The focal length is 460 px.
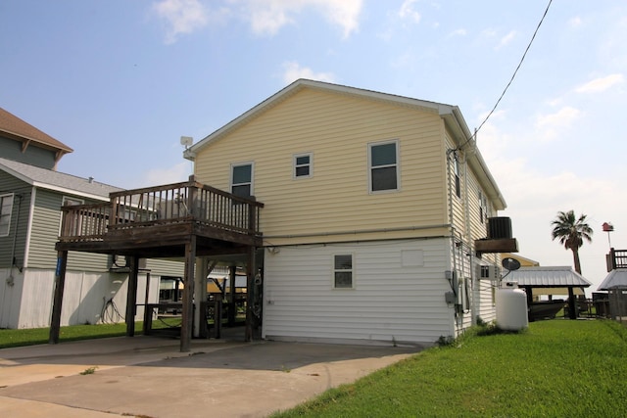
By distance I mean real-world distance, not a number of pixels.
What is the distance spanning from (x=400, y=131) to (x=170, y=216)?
5.96 metres

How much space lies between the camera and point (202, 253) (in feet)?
43.8

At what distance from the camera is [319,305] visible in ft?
38.6

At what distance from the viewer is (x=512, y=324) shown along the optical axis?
12305 mm

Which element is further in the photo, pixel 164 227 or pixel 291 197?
pixel 291 197

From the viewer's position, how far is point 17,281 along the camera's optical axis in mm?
16828

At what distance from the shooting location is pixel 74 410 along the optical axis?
5293 mm

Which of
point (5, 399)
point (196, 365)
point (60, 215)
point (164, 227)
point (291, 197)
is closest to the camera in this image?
point (5, 399)

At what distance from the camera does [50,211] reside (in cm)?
1788

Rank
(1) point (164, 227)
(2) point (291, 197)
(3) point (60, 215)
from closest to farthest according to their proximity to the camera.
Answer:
1. (1) point (164, 227)
2. (2) point (291, 197)
3. (3) point (60, 215)

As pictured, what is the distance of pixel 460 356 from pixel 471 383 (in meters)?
2.27

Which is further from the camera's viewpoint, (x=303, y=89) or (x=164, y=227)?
(x=303, y=89)

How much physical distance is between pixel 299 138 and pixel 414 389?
850 centimetres

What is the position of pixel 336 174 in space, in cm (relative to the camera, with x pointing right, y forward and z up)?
(60, 1220, 90)

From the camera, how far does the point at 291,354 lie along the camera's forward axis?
9656mm

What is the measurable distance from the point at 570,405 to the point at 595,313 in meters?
26.1

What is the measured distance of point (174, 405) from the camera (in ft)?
18.1

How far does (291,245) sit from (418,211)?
351cm

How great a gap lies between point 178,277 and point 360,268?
49.2 feet

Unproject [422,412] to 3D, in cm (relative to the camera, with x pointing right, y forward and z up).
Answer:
(112, 476, -209)

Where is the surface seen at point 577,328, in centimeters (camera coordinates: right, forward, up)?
(810, 1423, -366)

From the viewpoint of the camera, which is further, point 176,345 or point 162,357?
point 176,345

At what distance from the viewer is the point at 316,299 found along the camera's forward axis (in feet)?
38.8
